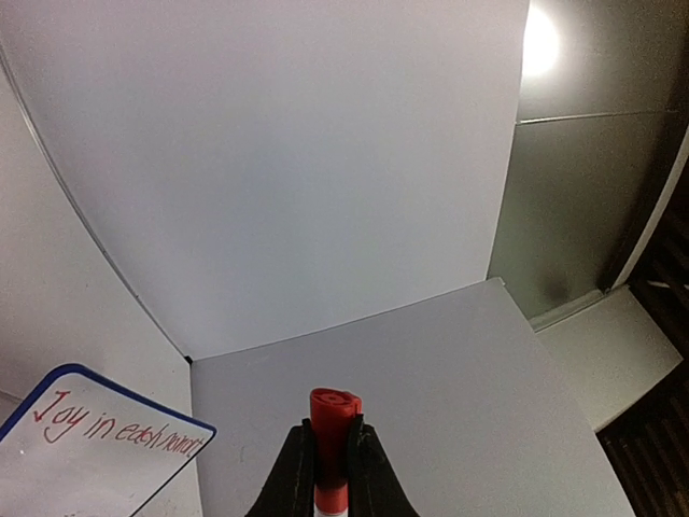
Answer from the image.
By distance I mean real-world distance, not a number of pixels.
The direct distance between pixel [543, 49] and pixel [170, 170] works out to 832 mm.
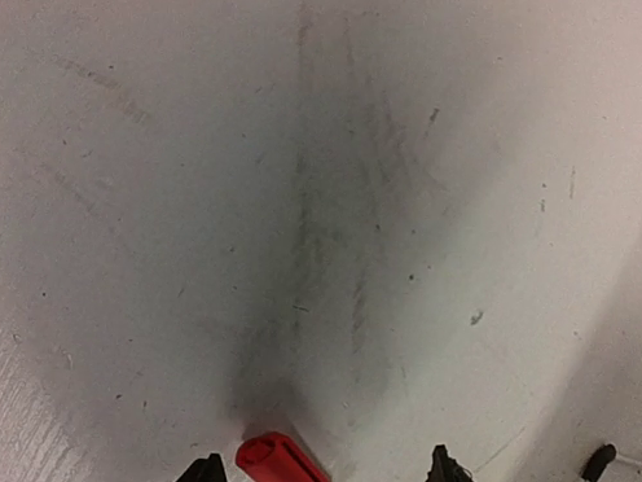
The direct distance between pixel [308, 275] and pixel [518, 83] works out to 88 mm.
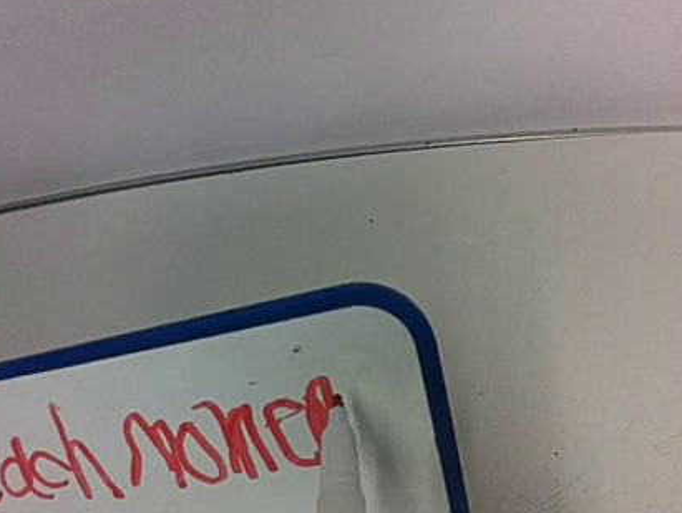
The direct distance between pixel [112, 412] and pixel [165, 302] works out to 321 mm.
